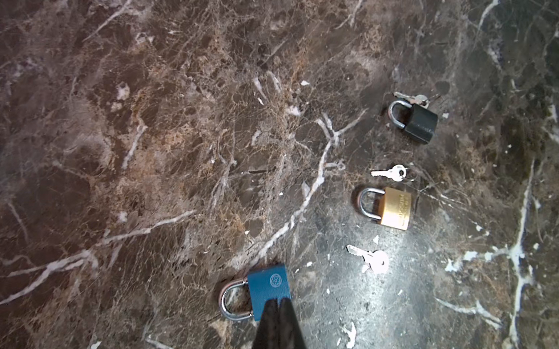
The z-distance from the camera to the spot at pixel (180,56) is 9.5 inches.
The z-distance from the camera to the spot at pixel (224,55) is 9.7 inches.
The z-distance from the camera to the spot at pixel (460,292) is 9.6 inches.
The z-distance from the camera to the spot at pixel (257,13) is 10.1 inches.
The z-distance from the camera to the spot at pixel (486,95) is 10.9 inches.
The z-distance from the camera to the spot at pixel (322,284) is 9.1 inches.
